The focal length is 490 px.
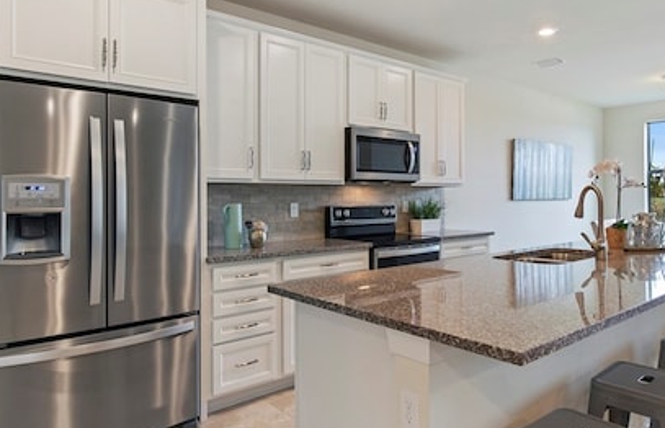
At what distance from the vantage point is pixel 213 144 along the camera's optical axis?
127 inches

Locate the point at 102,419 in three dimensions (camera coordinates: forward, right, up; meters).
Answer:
(2.46, -1.09, -0.98)

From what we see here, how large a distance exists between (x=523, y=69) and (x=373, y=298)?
4.54m

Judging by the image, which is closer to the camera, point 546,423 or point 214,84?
point 546,423

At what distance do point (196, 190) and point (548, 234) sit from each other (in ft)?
17.1

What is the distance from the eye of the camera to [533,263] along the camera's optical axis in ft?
7.63

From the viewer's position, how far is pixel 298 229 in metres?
4.00

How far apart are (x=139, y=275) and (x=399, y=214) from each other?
8.88 ft

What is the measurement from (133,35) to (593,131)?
6848 mm

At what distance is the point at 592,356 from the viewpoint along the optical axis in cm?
195

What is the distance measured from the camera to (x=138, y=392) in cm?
257

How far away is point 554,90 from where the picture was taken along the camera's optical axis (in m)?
6.23

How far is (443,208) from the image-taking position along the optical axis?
16.7 ft

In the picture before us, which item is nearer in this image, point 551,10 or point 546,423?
point 546,423

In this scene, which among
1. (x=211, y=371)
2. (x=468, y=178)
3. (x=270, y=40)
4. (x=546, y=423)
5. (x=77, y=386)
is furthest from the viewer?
(x=468, y=178)

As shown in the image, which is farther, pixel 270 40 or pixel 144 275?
pixel 270 40

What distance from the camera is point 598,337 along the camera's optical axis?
6.54 ft

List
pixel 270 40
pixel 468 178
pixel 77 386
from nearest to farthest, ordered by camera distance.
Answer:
pixel 77 386, pixel 270 40, pixel 468 178

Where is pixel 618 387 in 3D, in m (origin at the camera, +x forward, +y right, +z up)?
(1.58, 0.98, -0.60)

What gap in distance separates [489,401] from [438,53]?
12.9 ft

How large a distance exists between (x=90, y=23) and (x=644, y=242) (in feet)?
10.6

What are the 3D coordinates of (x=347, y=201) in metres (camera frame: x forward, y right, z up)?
(4.30, 0.14, 0.11)

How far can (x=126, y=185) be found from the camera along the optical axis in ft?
8.28
